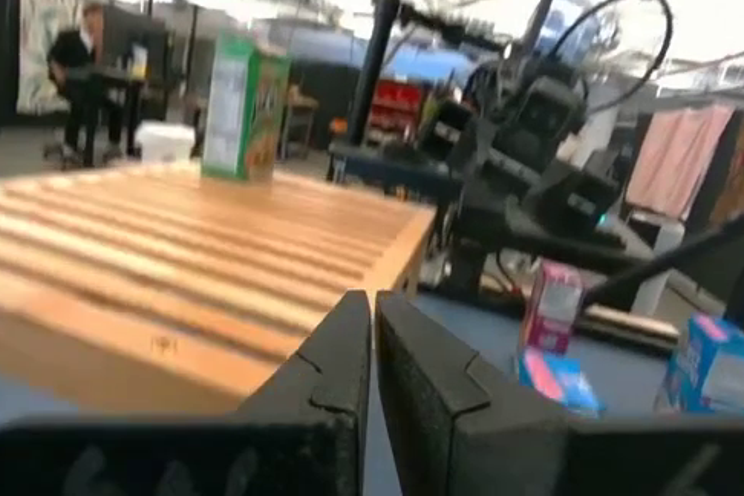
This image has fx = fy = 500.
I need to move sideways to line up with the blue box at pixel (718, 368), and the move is 314 millimeters right.
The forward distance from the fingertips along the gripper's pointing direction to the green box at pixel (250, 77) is 358 millimeters.
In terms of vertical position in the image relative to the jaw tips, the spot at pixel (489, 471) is further down.
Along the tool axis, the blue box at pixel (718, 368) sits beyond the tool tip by 247 millimeters.
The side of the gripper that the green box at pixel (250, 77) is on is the left.
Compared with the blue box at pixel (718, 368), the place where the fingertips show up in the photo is higher.
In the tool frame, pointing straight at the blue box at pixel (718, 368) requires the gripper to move down.
